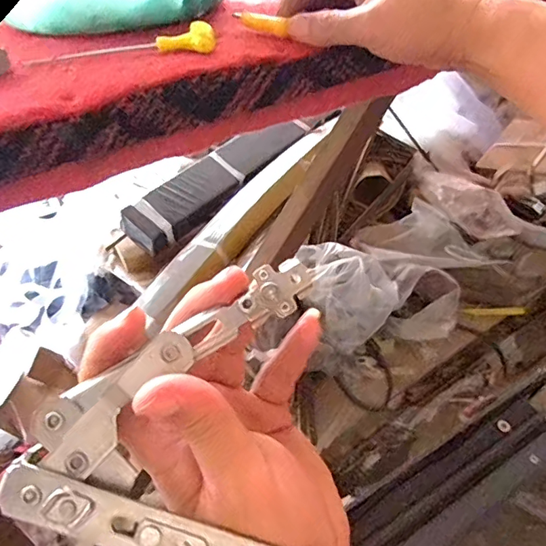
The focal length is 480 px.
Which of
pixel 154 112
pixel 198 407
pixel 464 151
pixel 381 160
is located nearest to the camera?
pixel 198 407

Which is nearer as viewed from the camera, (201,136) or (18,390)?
(201,136)

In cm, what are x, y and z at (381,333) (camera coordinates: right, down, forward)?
(20.2, 11.3, 90.6)

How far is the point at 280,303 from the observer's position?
8.89 inches

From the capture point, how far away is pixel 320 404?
0.821m

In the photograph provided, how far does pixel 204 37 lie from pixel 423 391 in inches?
36.51

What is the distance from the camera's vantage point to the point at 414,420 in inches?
41.64

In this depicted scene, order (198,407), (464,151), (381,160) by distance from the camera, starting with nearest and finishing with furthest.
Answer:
(198,407)
(381,160)
(464,151)

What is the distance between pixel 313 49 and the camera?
0.387 meters

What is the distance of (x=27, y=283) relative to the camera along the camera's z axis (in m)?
1.173

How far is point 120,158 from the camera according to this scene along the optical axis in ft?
1.160

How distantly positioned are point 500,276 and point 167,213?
741 mm

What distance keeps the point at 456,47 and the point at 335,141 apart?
18.6cm

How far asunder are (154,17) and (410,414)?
924 mm

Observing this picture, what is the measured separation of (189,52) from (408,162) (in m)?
0.969

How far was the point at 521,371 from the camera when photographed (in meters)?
1.153

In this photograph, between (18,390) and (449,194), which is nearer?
(18,390)

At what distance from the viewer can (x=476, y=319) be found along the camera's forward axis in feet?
3.173

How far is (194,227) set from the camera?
3.788 ft

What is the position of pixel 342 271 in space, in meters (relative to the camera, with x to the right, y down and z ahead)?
(0.126, -0.002, 0.879)

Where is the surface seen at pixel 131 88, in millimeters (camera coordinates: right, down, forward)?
(-96, -125, 328)

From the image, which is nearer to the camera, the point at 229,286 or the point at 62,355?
the point at 229,286

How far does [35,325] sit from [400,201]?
0.932 m
